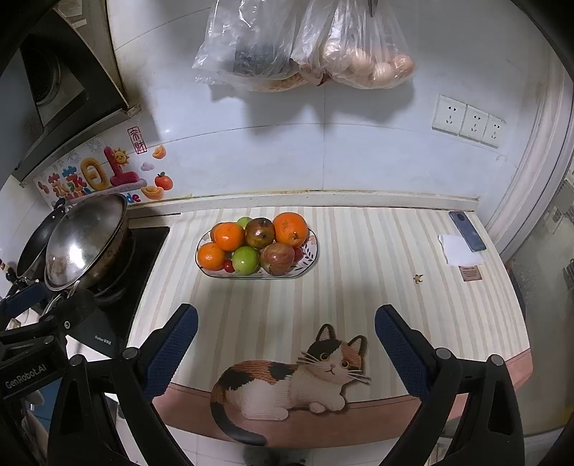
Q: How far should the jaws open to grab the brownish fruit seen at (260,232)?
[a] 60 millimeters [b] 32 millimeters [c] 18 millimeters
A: a
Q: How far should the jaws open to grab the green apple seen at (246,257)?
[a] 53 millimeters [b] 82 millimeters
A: a
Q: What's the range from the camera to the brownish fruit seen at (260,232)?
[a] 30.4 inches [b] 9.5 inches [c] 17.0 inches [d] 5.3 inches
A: c
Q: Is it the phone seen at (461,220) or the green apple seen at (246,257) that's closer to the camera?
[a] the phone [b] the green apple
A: b
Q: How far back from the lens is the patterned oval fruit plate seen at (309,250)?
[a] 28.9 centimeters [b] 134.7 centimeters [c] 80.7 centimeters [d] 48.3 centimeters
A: d
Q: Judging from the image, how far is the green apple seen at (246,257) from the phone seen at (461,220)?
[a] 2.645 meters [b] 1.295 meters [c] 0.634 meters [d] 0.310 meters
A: c
